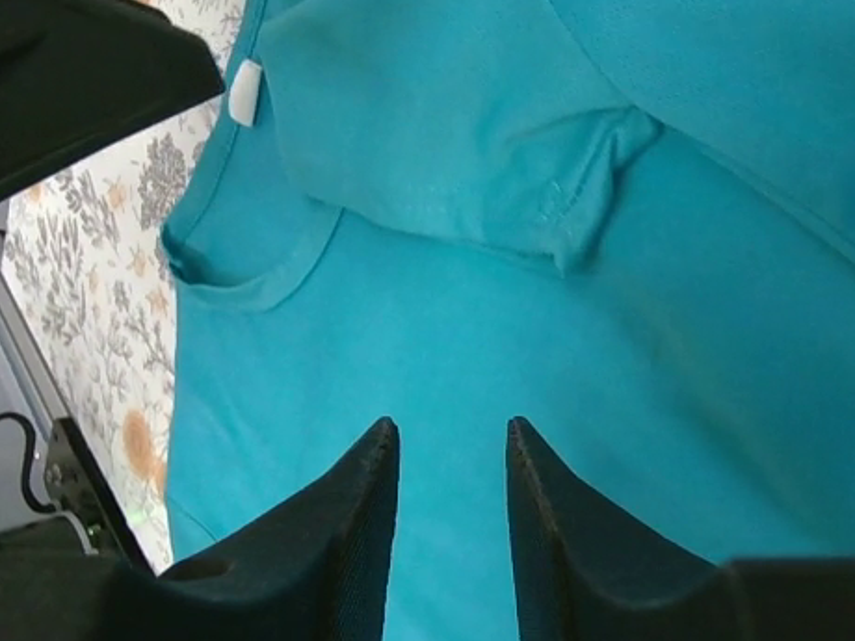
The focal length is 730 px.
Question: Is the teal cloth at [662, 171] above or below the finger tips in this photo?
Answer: Above.

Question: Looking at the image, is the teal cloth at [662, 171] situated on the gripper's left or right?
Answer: Right.

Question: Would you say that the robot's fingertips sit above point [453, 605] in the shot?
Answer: Yes.

